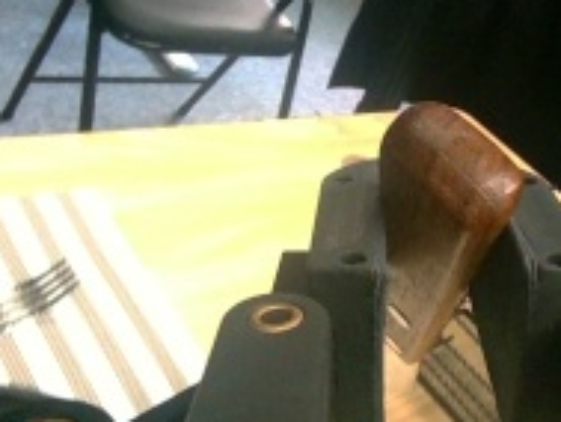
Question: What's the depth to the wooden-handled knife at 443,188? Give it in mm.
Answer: 84 millimeters.

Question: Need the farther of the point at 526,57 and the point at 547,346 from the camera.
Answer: The point at 526,57.

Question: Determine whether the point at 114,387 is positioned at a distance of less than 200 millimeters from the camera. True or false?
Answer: False.

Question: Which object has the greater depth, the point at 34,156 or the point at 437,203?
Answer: The point at 34,156.

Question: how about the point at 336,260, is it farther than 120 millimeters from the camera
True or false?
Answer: False.

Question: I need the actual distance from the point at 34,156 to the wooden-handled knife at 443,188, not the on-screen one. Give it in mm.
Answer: 421 millimeters.

